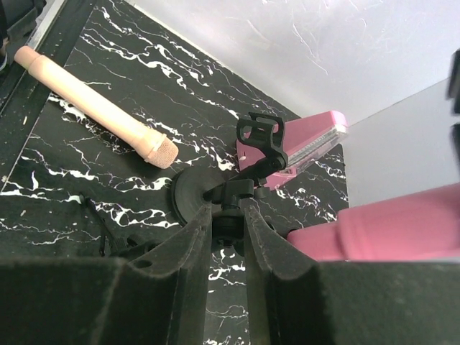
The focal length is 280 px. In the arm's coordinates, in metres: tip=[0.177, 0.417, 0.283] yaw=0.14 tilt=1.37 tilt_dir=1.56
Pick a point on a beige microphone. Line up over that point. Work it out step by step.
Beige microphone: pixel (159, 151)
Where the gripper would land: (227, 212)
Error right in the picture ≈ 0.043 m (measured parallel to the ground, though from here the point appears left of the landing spot)
Error up in the picture ≈ 0.160 m
Picture right, in the arm's axes = (cos(yaw), sin(yaw)) = (cos(0.14), sin(0.14)) = (0.990, 0.140)
Picture up, in the arm's axes = (-sin(yaw), cos(yaw)) = (-0.140, 0.990)
Move = error right · picture right + error up · picture up = 0.043 · (0.990, 0.140) + 0.160 · (-0.140, 0.990) = (0.020, 0.164) m
New position = tip + move = (0.177, 0.417) + (0.020, 0.164) = (0.197, 0.581) m
Distance to move = √(0.020² + 0.164²) = 0.165 m
Lined up before the move (within 0.02 m)? 0.165 ≥ 0.02, so no
